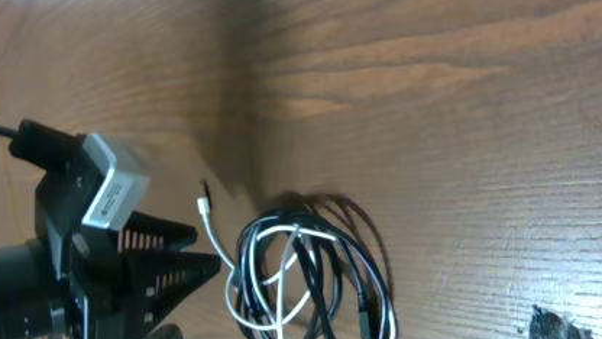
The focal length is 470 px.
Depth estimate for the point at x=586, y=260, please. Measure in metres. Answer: 0.20 m
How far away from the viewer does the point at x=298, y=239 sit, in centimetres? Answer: 33 cm
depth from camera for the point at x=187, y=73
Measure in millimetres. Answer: 429 mm
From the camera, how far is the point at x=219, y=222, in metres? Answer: 0.42 m
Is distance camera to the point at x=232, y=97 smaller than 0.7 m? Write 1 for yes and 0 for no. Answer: 1
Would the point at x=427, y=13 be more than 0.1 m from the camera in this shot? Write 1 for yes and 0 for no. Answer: 1
